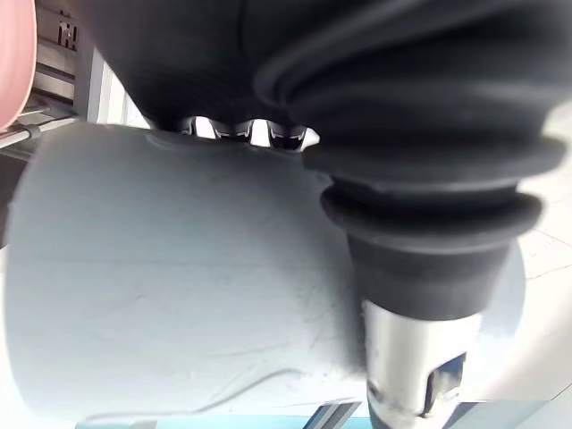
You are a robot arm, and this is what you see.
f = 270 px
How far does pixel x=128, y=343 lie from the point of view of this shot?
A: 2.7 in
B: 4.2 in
A
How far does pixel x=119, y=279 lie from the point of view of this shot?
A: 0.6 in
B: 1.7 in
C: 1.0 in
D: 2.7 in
D
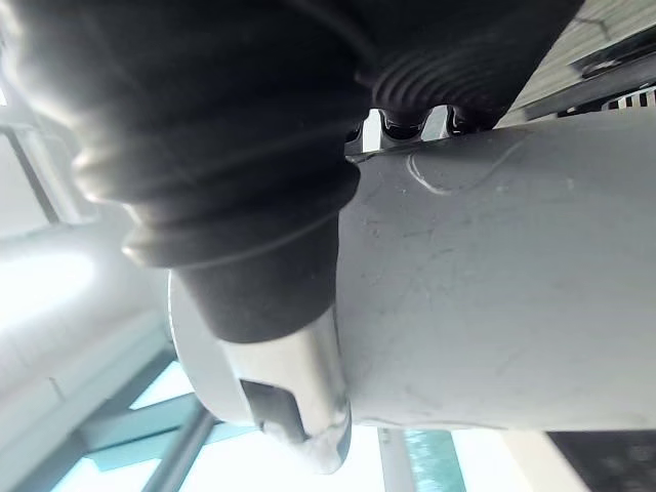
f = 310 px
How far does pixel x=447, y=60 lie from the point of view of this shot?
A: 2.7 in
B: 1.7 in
A
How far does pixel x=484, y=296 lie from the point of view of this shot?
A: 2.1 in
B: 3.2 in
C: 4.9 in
B
